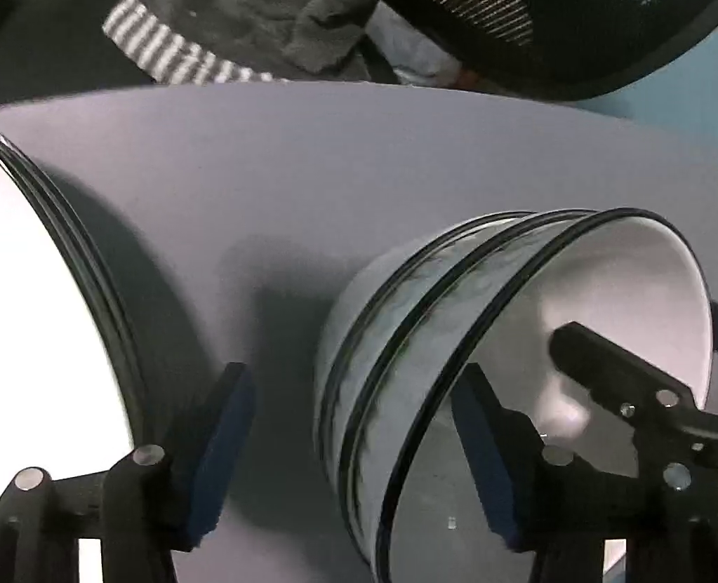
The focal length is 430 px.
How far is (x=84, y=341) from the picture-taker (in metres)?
0.095

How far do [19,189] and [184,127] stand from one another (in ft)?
0.202

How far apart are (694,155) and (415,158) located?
227mm

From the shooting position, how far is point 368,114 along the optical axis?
5.55 inches

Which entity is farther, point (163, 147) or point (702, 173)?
point (702, 173)

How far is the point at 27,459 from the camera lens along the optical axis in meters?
0.107

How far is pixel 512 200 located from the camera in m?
0.168

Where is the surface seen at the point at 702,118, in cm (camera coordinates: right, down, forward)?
(40.1, -18.8, 34.8)

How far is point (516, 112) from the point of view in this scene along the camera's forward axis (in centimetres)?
16.2

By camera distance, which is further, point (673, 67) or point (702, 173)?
point (673, 67)

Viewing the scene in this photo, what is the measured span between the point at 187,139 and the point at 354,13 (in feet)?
0.752

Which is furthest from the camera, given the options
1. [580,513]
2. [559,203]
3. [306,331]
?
[559,203]

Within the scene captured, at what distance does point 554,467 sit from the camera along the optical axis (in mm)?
72

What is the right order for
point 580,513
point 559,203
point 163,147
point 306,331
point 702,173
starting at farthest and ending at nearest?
point 702,173 > point 559,203 > point 306,331 > point 163,147 > point 580,513

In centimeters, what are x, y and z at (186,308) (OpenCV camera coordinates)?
(-5.6, 0.6, 13.2)

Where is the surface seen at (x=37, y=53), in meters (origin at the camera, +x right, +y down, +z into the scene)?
(-0.275, -0.196, 0.247)

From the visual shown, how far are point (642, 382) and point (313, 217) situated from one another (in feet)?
0.367

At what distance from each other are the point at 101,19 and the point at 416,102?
0.309 meters

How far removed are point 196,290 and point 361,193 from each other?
6.4 cm

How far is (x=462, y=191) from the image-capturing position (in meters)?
0.159

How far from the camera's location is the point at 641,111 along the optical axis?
1.417 ft

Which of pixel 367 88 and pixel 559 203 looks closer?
pixel 367 88

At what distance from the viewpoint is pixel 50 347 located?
0.330 feet
